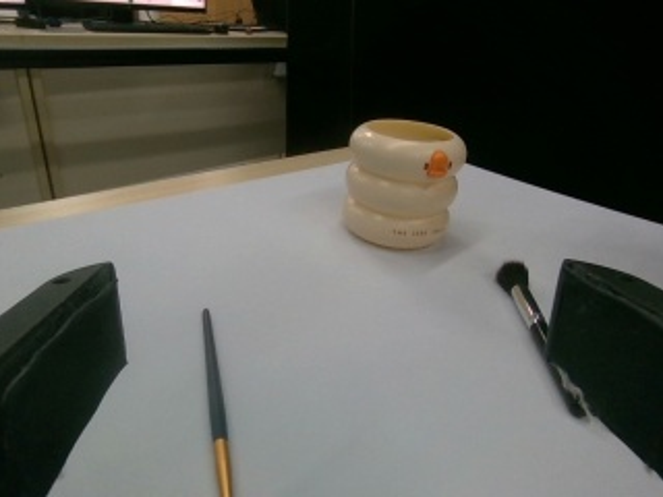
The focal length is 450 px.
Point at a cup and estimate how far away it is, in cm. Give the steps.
Position in the image: (407, 183)
Edge pixels: (347, 179), (457, 189)
Apparent size = sqrt((457 - 347)^2 + (189 - 179)^2) = 110 px
Real size: about 9.5 cm
Distance from the camera = focal length * real size / apparent size = 450 * 9.5 / 110 = 38.9 cm
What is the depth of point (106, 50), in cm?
102.9
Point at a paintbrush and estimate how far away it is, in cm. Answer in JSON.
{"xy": [214, 398], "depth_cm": 23.6}
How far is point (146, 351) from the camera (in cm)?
27.1
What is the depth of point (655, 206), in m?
0.831
